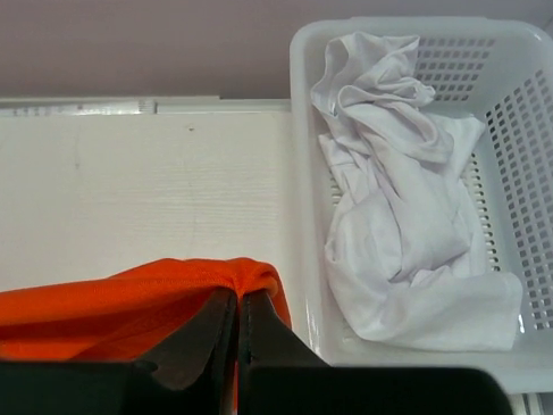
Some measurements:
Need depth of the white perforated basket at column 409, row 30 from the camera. 45.6 cm
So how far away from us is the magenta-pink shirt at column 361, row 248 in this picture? No magenta-pink shirt visible
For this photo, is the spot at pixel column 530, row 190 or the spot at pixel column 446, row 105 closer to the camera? The spot at pixel column 530, row 190
